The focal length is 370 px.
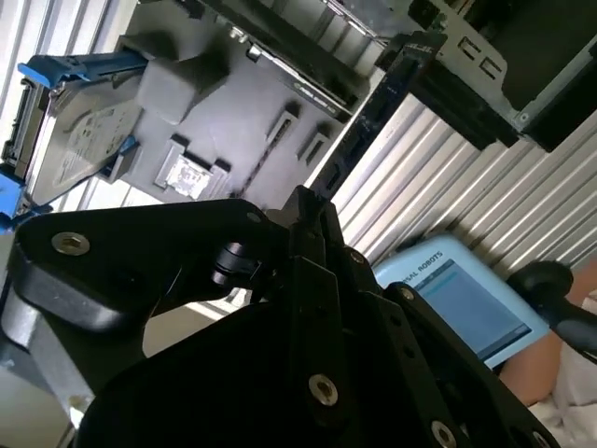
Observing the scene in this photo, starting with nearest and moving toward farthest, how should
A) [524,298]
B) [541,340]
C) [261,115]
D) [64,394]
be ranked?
[64,394] < [261,115] < [524,298] < [541,340]

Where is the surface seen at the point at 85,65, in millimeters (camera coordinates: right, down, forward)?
(-129, -96, 222)

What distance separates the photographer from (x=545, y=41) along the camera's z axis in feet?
0.742

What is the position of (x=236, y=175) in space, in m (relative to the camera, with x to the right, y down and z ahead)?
(-0.063, -0.049, 0.377)

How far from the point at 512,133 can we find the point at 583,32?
59 millimetres

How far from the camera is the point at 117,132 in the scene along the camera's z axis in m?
0.313

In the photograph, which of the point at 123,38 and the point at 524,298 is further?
the point at 524,298

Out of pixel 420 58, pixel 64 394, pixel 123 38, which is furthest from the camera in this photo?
pixel 123 38

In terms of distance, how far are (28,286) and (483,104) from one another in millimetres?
215

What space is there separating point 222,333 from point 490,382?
0.209 feet

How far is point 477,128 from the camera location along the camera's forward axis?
219 mm

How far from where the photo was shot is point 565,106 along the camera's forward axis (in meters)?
0.187

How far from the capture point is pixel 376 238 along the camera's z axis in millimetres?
423

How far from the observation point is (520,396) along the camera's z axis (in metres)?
0.718

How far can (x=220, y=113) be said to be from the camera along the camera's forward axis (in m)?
0.348

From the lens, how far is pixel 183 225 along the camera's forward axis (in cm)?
9.4

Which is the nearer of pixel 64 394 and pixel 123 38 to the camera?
pixel 64 394

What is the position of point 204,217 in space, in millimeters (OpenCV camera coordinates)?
(-25, -2, 100)

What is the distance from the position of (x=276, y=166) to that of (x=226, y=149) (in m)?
0.052

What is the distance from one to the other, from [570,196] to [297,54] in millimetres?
331

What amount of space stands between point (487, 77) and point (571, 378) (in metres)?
0.757

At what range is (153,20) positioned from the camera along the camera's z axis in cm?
31.4

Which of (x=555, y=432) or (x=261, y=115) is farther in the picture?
(x=555, y=432)
